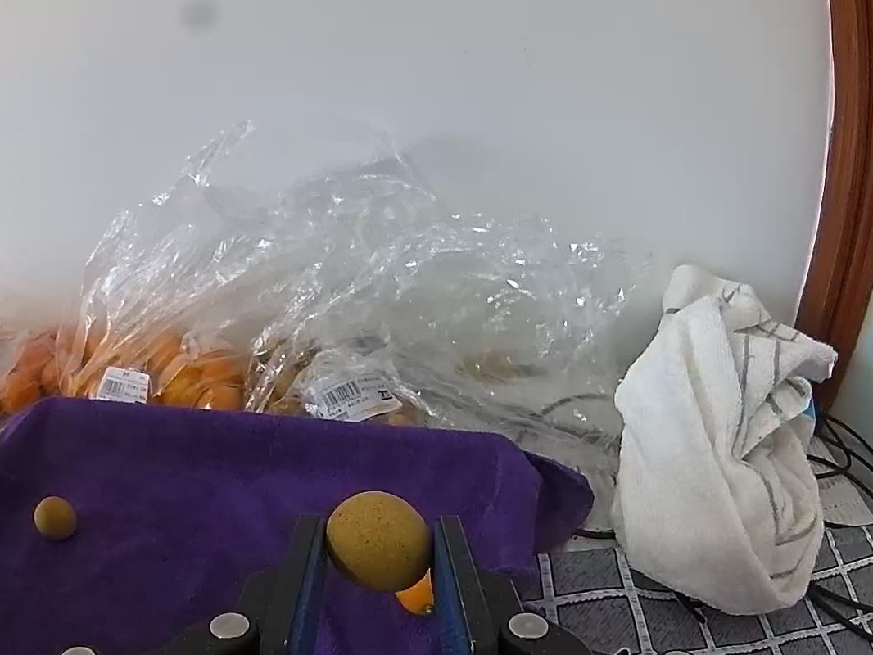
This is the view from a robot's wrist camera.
Gust hitting the crumpled white cloth seen at 725,473 on its outward-facing side: would it move left or right in the photo?
Left
If I flick the purple towel seen at 204,481 sideways toward whichever left-or-right border of the image is closest, does it go right or left?
Left
Starting at the camera, which would the arm touch after the shorter straight move, the small brown fruit seen at 56,517 or the yellow-brown round fruit seen at 380,537?
The yellow-brown round fruit
Suppose a fan blew on the small brown fruit seen at 56,517 from the side that faces away from the centre of the picture. Which way would it get pushed, right or left?
Right
Which side of the small brown fruit seen at 56,517, right or left in the camera view, faces away from the yellow-brown round fruit seen at 380,537?
Left
